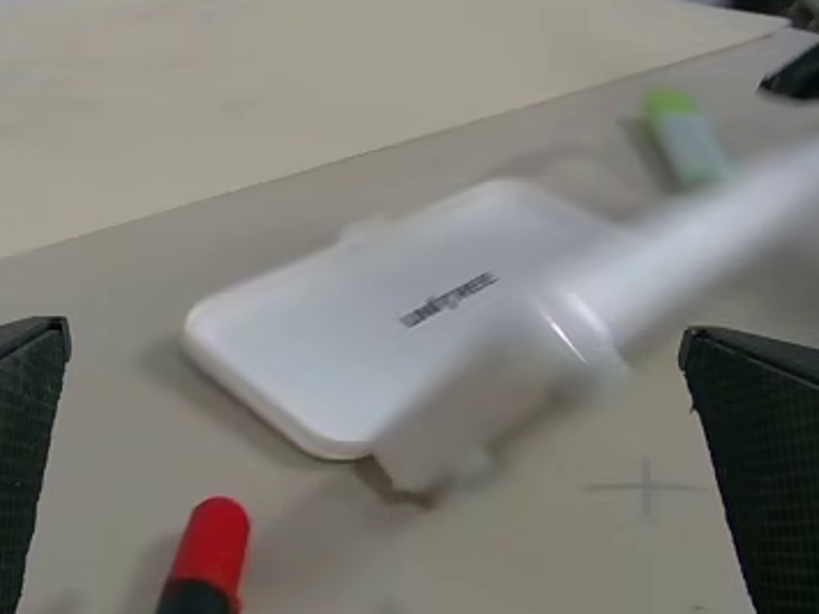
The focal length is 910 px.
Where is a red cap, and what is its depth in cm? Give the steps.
Position in the image: (213, 545)
Endpoints: (180, 541), (243, 564)
Apparent size = sqrt((243 - 180)**2 + (564 - 541)**2) = 67 px
Physical size ~ 1.6 cm
Depth = focal length * physical size / apparent size = 910 * 1.6 / 67 = 21.7 cm
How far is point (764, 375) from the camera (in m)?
0.086
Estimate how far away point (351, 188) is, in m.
0.433
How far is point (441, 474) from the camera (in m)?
0.259
